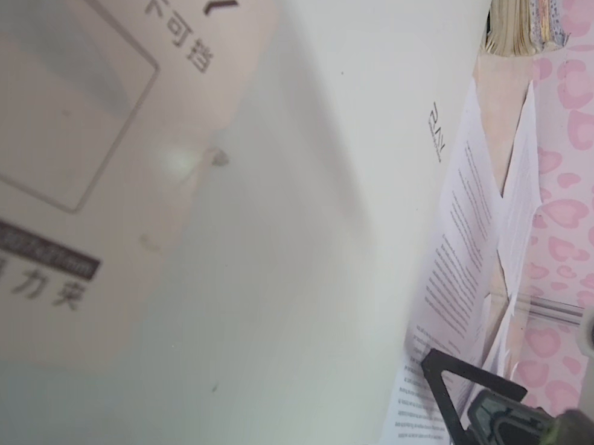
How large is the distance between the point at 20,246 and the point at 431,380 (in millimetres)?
260

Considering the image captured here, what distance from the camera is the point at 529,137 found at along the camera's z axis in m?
0.530

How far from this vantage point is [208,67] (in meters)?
0.098

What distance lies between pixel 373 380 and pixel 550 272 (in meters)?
0.778

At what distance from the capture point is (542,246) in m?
0.762

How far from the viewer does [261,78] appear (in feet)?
0.366

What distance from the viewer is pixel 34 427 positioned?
3.46 inches

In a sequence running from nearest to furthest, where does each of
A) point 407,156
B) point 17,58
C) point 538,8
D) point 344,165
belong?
point 17,58, point 344,165, point 407,156, point 538,8

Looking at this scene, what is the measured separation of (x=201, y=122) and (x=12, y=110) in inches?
1.40

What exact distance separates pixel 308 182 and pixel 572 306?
94.8 centimetres

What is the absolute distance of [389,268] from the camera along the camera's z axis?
202 mm

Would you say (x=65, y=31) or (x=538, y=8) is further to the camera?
(x=538, y=8)

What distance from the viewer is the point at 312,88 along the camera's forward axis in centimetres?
12.9

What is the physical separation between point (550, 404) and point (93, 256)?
0.954 metres

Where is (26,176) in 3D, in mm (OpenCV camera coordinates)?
(-45, -8, 78)

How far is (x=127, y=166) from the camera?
0.090 meters

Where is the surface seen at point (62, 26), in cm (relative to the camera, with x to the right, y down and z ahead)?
(-4.0, -3.2, 7.6)

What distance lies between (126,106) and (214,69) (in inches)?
0.90

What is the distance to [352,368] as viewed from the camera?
18.7 centimetres

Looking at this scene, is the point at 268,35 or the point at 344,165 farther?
the point at 344,165

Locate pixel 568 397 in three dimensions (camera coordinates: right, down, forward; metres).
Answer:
(0.560, 0.338, 0.772)

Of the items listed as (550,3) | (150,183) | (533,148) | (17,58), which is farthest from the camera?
(533,148)

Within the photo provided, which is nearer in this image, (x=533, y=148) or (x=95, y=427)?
(x=95, y=427)
